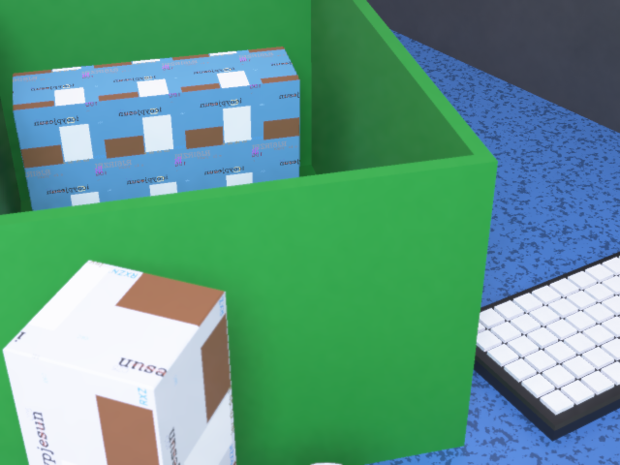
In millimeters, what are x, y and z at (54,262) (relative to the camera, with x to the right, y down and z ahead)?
(-132, 15, 506)

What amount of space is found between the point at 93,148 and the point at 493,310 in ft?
1.10

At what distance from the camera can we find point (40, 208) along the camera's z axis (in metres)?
0.79

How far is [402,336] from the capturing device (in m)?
0.59

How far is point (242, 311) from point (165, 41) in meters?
0.39

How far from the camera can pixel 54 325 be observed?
1.411ft

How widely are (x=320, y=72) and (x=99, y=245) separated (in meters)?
0.42

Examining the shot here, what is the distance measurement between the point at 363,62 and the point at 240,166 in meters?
0.14

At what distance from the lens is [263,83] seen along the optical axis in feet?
2.53

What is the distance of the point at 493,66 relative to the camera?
114.5cm

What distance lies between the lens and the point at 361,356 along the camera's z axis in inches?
23.38

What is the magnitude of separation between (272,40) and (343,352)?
0.39 meters

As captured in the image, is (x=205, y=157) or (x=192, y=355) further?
(x=205, y=157)

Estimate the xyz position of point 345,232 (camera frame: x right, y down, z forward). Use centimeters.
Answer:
(1.9, 0.0, 54.0)

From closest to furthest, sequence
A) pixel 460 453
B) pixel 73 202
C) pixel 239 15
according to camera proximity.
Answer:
1. pixel 460 453
2. pixel 73 202
3. pixel 239 15

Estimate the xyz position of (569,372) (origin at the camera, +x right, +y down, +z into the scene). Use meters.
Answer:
(0.184, 0.099, 0.696)

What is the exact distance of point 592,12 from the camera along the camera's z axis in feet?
3.30

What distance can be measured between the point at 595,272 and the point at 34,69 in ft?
1.66

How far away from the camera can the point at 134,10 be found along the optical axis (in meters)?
0.84

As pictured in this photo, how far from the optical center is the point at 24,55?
0.84 meters

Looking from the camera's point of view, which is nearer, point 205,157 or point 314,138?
point 205,157

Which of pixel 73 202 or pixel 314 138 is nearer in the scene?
pixel 73 202

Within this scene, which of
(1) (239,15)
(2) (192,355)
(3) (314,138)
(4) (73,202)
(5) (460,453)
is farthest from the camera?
(3) (314,138)
